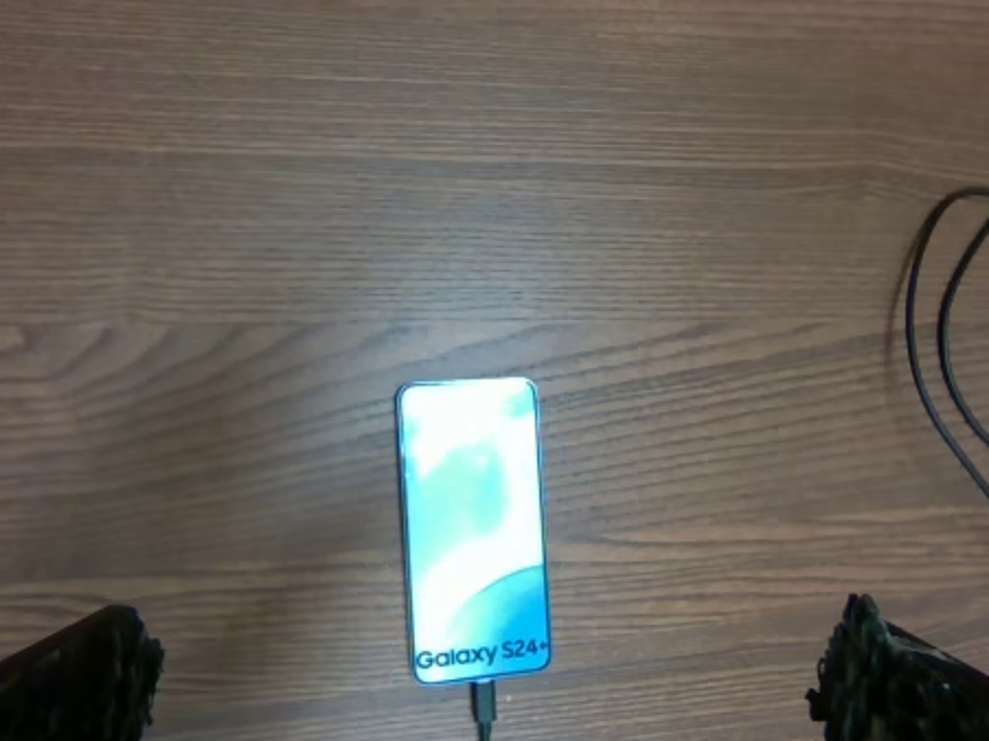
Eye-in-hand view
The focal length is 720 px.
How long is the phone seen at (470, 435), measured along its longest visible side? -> 15.8 cm
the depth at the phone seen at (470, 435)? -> 37.9 cm
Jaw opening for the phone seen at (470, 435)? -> 7.4 cm
